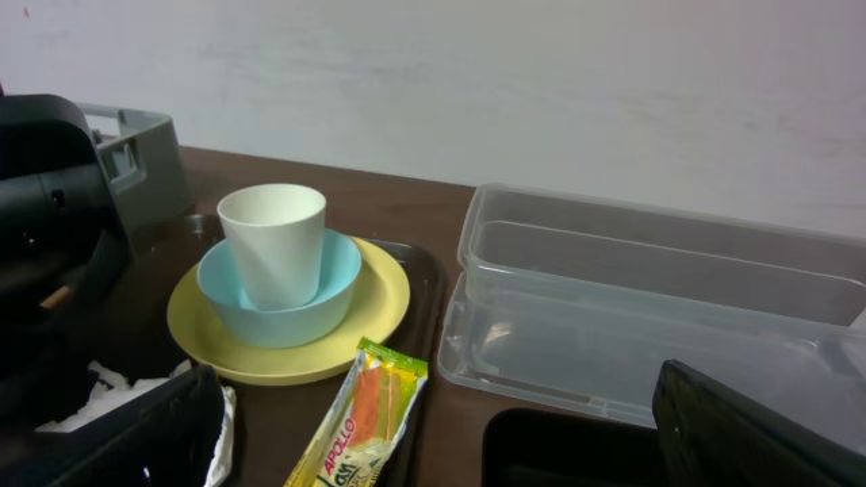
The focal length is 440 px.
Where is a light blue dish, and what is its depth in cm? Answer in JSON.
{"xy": [280, 329], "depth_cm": 29.7}
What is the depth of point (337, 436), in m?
0.249
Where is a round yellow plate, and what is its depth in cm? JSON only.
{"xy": [248, 364], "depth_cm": 30.2}
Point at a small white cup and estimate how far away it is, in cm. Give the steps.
Pixel: (290, 230)
Edges: (230, 247), (321, 247)
Apparent size = 321 - 230 = 91 px
True size ≈ 6.2 cm
Distance = focal length * true size / apparent size = 440 * 6.2 / 91 = 30.0 cm
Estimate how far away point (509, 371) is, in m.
0.307
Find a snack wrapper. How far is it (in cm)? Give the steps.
Pixel: (359, 433)
Edges: (329, 411), (395, 445)
Apparent size = sqrt((395 - 329)^2 + (445 - 411)^2) = 74 px
True size ≈ 4.3 cm
Distance = focal length * true size / apparent size = 440 * 4.3 / 74 = 25.6 cm
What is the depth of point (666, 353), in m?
0.269
